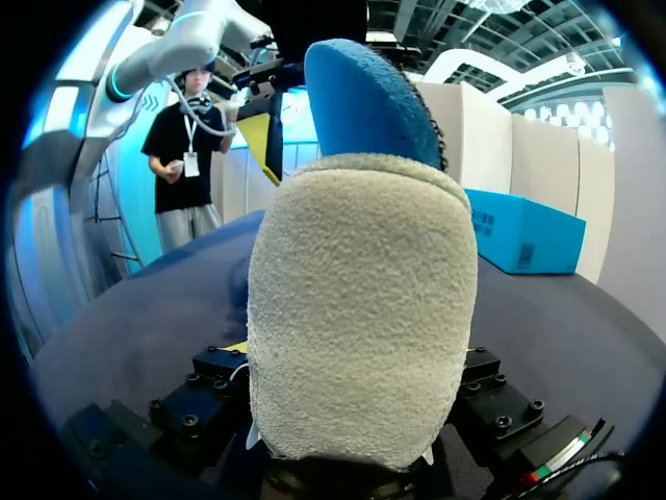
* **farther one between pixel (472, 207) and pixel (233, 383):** pixel (472, 207)
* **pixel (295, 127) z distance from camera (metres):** 1.46
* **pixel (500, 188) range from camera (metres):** 1.59
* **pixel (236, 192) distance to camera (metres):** 1.76
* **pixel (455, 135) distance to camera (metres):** 1.36
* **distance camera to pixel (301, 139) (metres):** 1.48
